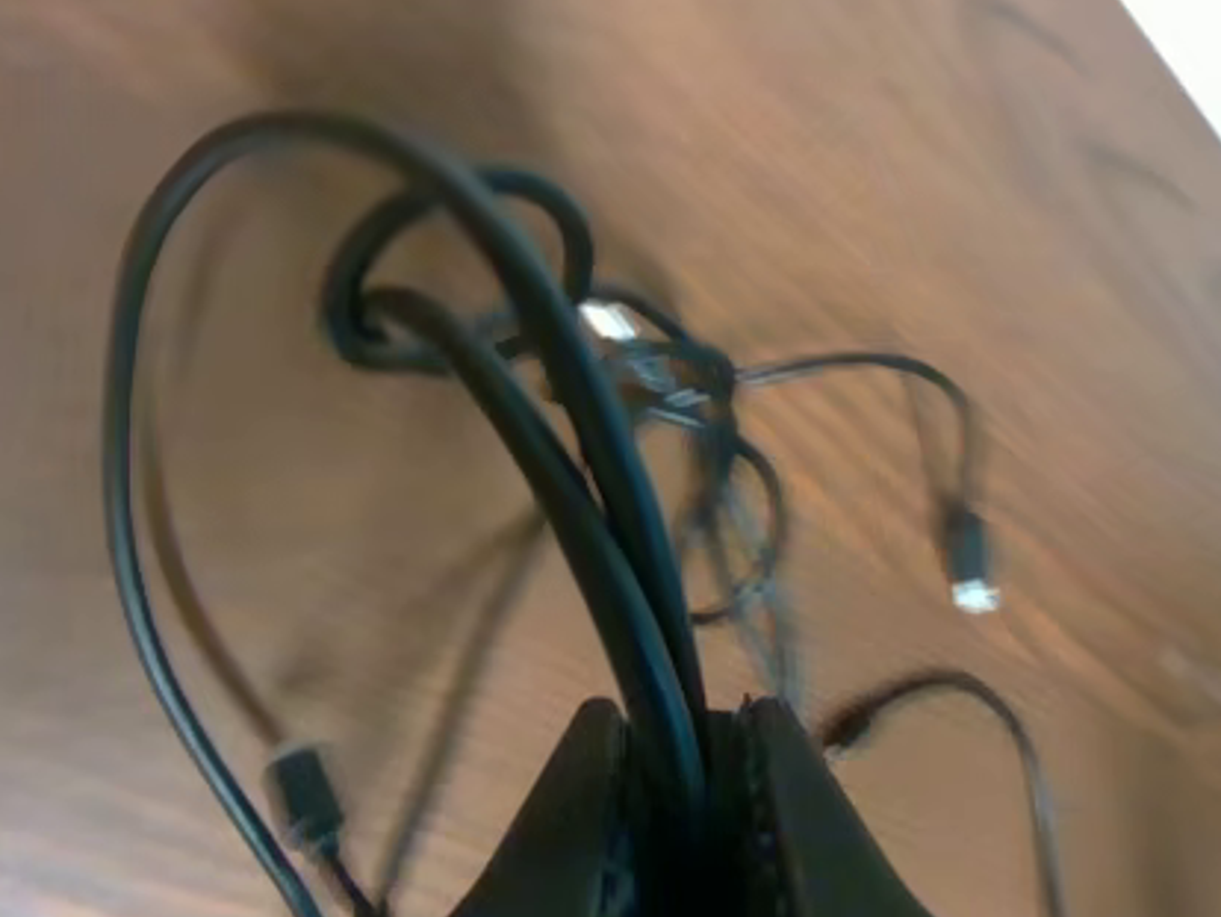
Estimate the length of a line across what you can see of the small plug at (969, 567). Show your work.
Actual size ≈ 4.4 cm
Endpoints: (959, 504), (977, 611)
Size in pixels = √((977 − 959)² + (611 − 504)²) = 109 px
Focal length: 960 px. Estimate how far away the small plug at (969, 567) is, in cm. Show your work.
Depth = focal length × actual size / size in pixels = 960 × 4.4 / 109 = 38.8 cm
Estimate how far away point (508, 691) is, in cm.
26.4
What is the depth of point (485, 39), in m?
0.27
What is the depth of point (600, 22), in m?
0.30
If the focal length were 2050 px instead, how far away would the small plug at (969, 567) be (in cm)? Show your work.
Depth = focal length × actual size / size in pixels = 2050 × 4.4 / 109 = 82.8 cm
